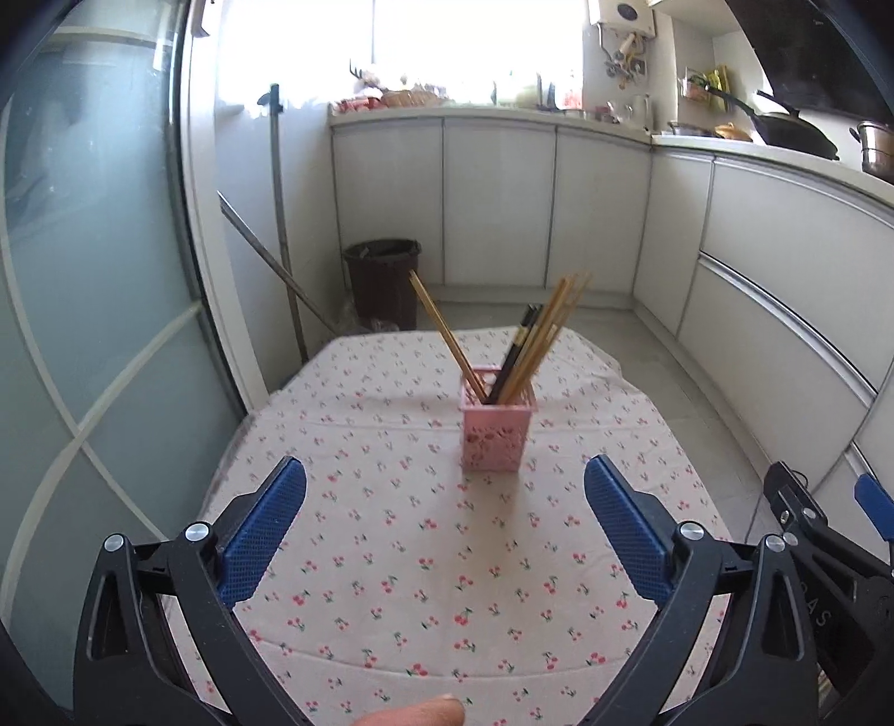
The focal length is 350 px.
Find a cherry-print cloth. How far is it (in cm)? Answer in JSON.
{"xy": [417, 578], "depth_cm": 27.4}
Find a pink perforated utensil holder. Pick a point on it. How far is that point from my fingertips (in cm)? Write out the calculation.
Where the fingertips would meet: pixel (445, 454), depth ≈ 13.1 cm
Pink perforated utensil holder: pixel (495, 432), depth ≈ 34.9 cm
Ahead = object depth - fingertip depth = 34.9 - 13.1 = 21.8 cm
Right of the fingertips ≈ 5.1 cm
Down from the fingertips ≈ 3.5 cm
Distance = sqrt(ahead^2 + right^2 + down^2) = sqrt(21.8^2 + 5.1^2 + 3.5^2) = 22.7 cm
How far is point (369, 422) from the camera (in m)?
0.453
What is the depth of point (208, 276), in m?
0.366
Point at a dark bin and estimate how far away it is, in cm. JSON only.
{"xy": [380, 266], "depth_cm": 98.8}
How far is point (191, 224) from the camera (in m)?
0.313
